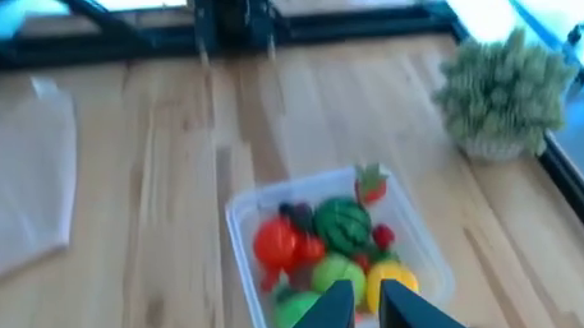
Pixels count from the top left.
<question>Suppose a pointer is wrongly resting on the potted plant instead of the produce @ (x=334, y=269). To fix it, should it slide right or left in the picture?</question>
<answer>left</answer>
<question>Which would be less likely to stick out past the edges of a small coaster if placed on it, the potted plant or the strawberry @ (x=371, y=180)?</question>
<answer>the strawberry</answer>
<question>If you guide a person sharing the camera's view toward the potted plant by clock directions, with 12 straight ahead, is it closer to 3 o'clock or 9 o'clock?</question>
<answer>3 o'clock</answer>
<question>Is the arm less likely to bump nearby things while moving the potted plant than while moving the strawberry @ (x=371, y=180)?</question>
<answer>no</answer>
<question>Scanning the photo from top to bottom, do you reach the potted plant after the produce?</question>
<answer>no</answer>
